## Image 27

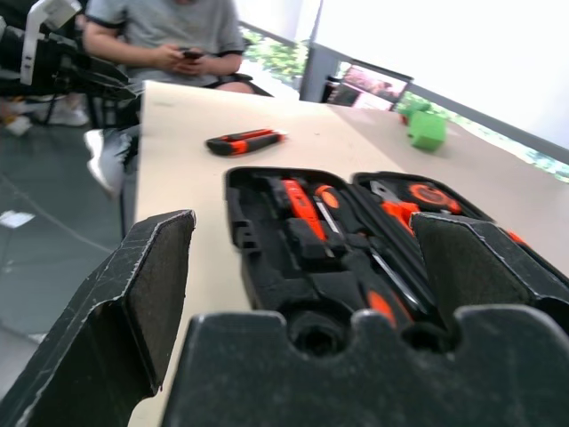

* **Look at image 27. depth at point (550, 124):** 766 mm
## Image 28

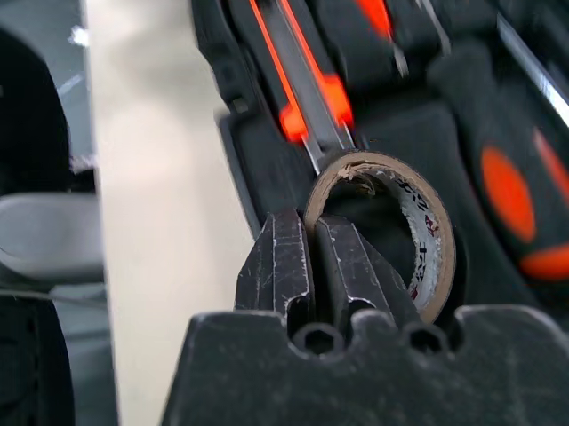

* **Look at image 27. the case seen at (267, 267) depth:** 260 mm
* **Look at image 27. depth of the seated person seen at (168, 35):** 1152 mm
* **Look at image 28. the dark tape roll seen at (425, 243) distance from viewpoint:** 115 mm
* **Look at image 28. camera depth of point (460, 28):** 141 mm
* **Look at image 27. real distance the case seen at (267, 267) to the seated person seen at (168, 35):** 1146 mm
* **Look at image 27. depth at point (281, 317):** 49 mm
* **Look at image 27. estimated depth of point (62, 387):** 52 mm
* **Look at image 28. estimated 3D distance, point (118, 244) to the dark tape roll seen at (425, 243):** 125 mm
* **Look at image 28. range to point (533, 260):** 109 mm
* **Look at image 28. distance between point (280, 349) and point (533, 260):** 96 mm
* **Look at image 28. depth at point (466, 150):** 124 mm
